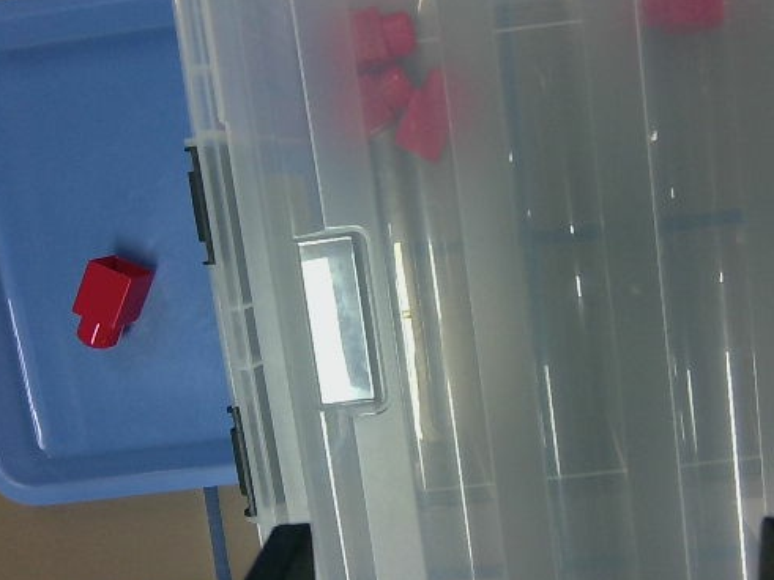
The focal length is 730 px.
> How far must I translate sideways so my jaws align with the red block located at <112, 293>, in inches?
9.8 in left
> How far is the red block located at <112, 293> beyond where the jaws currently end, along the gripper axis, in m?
About 0.310 m
